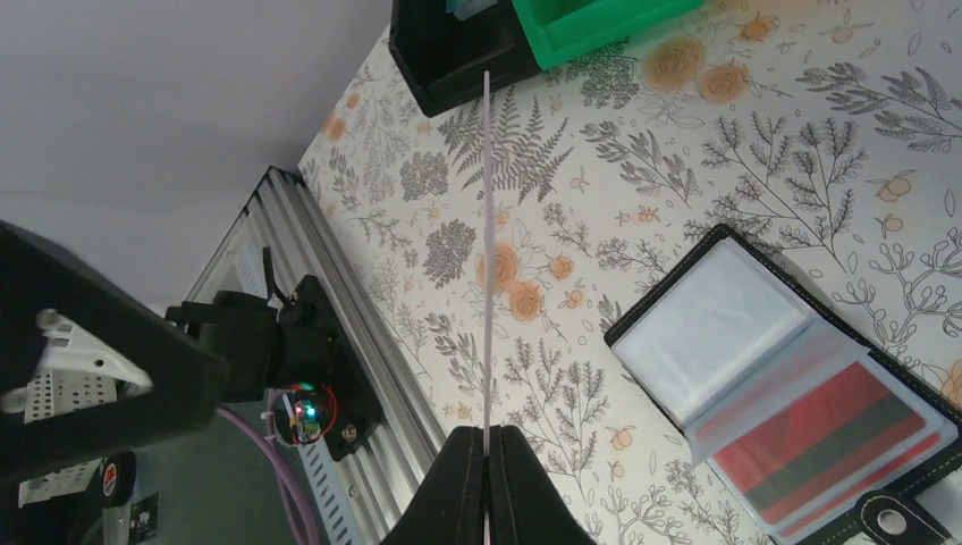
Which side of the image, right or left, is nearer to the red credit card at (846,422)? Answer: right
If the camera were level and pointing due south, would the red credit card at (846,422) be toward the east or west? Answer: west
